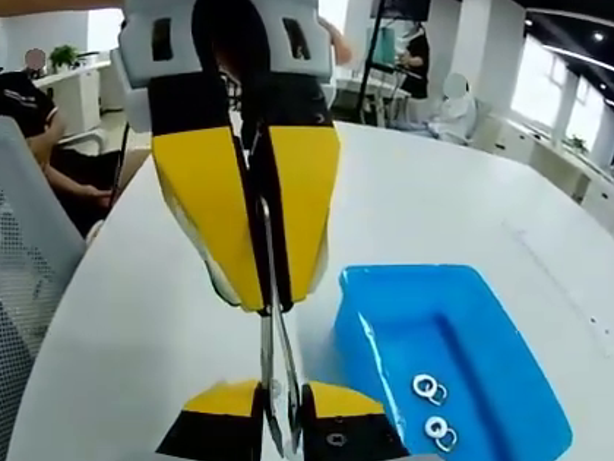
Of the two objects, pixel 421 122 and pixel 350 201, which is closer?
pixel 350 201

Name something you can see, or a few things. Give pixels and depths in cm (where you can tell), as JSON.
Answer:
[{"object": "shallow blue rectangular plastic container", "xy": [401, 289], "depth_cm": 22.2}, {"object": "thin silver metal tweezers", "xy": [272, 327]}]

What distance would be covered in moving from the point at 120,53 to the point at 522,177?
38.53 inches

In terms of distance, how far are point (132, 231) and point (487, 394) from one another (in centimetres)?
35.0

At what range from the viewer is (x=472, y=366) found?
0.657 ft

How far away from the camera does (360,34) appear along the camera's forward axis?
11.640 feet

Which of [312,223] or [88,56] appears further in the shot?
[88,56]

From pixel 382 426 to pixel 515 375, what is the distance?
16.0cm

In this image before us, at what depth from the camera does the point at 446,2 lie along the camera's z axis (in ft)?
10.921

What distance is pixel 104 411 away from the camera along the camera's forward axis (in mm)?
132

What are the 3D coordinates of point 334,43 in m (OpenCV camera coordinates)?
(0.012, -0.076, 0.109)

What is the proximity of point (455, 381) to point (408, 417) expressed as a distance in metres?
0.054

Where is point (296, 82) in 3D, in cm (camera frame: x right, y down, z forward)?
(-0.3, -4.7, 9.0)

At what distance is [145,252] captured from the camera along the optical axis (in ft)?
0.846

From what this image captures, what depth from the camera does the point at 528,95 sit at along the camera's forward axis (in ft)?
11.676

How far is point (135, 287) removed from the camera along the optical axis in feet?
0.724

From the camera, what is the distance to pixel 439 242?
355 millimetres

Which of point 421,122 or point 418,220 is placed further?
point 421,122
